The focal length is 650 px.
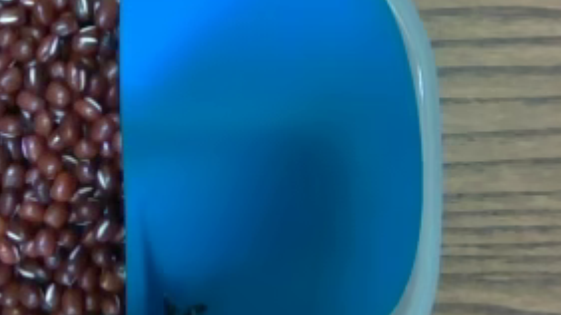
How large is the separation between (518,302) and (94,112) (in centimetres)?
15.5

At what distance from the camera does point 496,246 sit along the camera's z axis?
0.758 ft

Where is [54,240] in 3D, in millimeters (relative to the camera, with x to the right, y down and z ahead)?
(-56, 21, 155)

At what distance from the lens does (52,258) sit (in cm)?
15.5

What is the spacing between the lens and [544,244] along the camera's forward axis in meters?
0.234

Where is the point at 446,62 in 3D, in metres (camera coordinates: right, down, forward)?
(0.053, -0.032, 0.225)

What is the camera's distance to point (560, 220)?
234mm

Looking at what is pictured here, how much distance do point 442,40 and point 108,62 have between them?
11.7 cm

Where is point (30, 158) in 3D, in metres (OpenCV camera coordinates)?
(-0.063, 0.000, 0.155)

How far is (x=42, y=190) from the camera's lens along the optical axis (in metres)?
0.155

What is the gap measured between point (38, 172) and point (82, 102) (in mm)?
21

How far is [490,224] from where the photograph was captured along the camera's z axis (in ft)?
0.755

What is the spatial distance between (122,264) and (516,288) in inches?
5.40

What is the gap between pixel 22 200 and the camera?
0.155m

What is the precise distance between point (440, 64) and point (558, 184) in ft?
0.181

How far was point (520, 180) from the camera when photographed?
0.231m

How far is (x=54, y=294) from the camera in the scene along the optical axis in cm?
15.6
